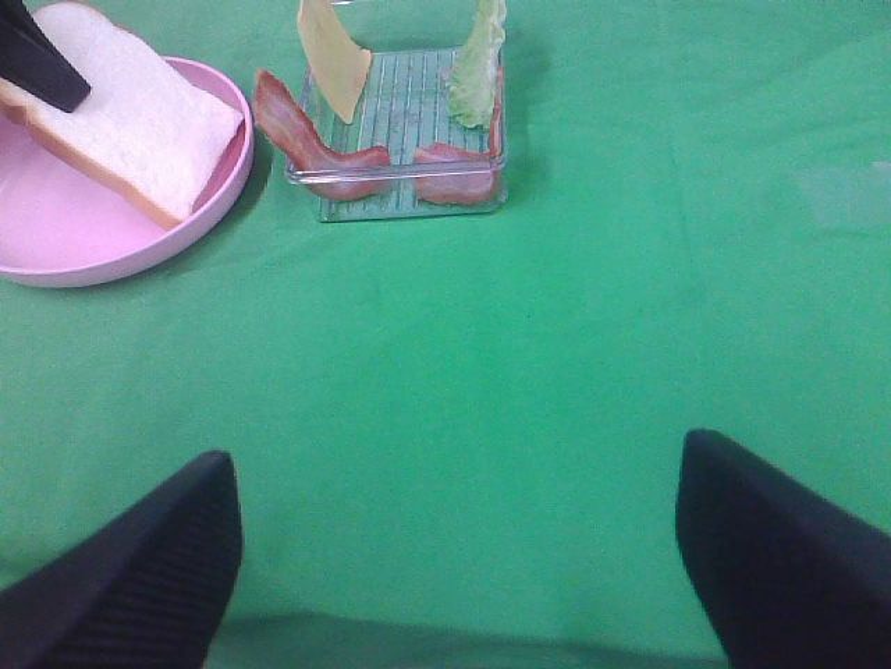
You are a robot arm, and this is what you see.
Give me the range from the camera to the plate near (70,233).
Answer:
~45.7 centimeters
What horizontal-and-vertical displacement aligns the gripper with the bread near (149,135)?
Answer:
left by 18.1 centimeters / up by 1.5 centimeters
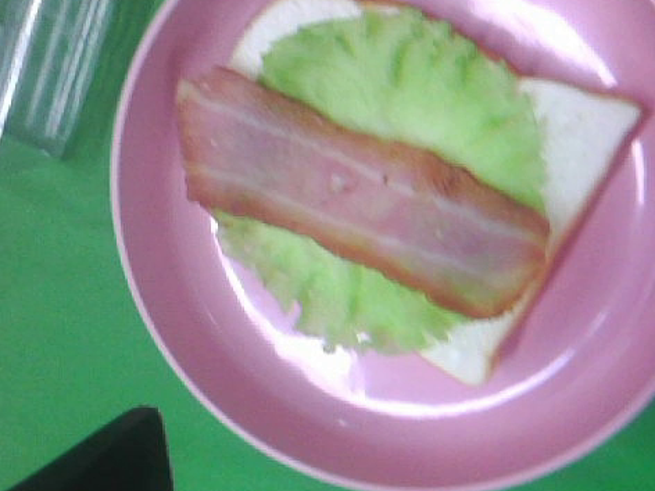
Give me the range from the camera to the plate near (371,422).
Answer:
~26.2 centimeters
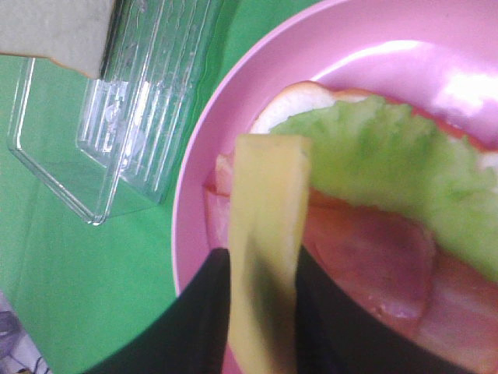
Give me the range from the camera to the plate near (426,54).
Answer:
~15.6 centimeters
